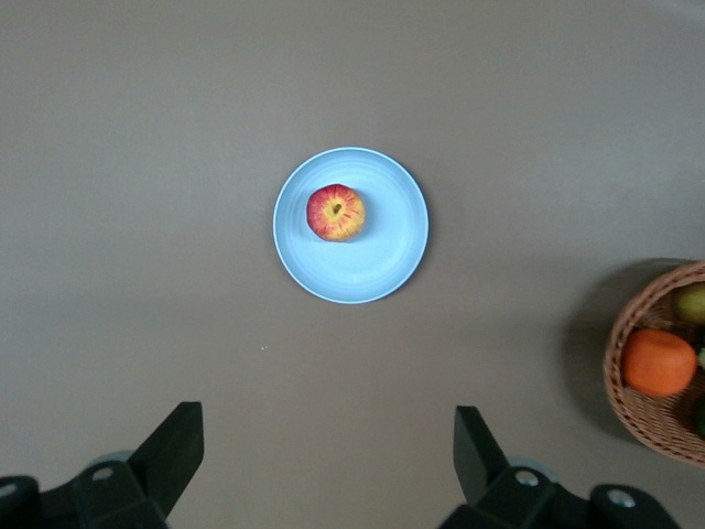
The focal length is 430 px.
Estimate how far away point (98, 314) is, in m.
0.62
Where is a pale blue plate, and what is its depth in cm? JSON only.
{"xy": [379, 265], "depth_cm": 56.2}
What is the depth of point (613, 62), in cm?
50.9
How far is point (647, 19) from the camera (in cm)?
50.0
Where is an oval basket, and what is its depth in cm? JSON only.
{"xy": [640, 408], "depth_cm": 52.2}
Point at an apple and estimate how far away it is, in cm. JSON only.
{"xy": [335, 213], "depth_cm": 50.5}
